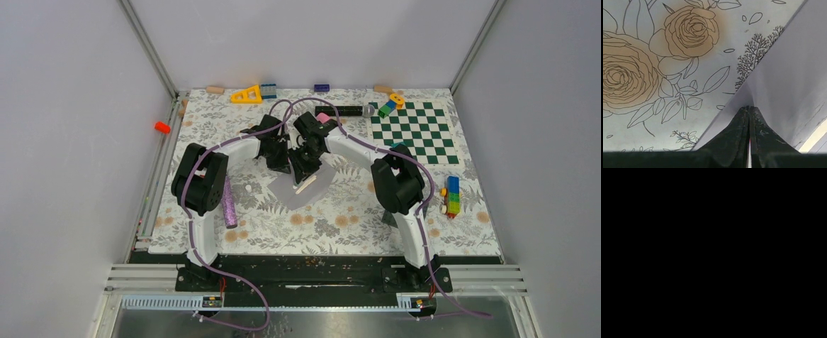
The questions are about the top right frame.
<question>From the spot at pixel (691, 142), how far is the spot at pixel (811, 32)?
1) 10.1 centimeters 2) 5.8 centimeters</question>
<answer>1)</answer>
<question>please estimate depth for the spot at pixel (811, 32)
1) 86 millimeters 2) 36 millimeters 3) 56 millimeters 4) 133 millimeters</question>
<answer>4)</answer>
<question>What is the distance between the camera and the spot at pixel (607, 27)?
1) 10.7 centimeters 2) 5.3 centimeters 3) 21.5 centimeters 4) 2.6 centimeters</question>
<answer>1)</answer>
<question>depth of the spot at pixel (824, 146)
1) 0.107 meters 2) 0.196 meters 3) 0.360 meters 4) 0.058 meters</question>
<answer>2)</answer>
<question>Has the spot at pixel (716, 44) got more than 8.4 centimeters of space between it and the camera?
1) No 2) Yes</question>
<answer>2)</answer>
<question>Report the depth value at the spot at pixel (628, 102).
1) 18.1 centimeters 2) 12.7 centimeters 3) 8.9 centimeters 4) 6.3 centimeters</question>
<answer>2)</answer>
